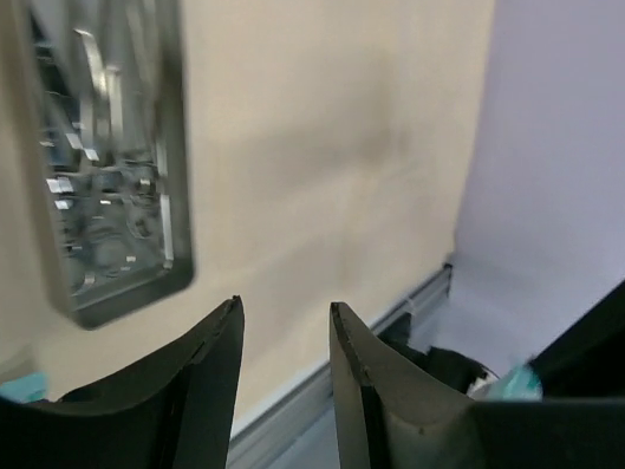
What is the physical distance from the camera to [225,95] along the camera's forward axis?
0.33 meters

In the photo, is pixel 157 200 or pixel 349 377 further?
pixel 157 200

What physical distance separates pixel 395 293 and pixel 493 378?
0.584 feet

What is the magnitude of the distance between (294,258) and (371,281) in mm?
189

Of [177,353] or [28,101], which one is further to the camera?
[28,101]

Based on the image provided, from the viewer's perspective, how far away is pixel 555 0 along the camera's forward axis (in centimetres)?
68.8

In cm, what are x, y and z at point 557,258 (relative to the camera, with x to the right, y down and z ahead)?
(41.1, 4.0, 78.1)

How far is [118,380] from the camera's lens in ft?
0.26

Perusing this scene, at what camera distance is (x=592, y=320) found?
0.24 metres

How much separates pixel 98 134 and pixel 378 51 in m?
0.32

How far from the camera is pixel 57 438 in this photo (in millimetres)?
44

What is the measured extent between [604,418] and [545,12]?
2.680 ft

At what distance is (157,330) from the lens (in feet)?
1.09

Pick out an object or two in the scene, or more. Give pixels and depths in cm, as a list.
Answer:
- tray (103,144): 26.3 cm

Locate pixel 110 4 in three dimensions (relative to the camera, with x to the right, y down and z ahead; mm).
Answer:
(-109, -124, 249)

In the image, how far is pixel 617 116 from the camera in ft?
2.23

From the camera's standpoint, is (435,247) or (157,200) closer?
(157,200)

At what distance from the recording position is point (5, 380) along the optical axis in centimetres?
25.0
